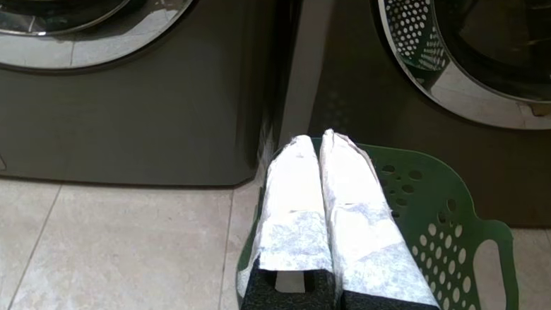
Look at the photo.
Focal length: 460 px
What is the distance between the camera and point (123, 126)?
It's 31.1 inches away.
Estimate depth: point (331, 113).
I'd say 29.6 inches.
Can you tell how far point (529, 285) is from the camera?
Somewhere near 34.9 inches.
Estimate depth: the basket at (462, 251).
The camera is 23.2 inches from the basket at (462, 251).
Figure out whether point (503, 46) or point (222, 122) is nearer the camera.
Point (503, 46), by the look of it.
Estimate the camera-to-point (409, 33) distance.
Roughly 24.0 inches.
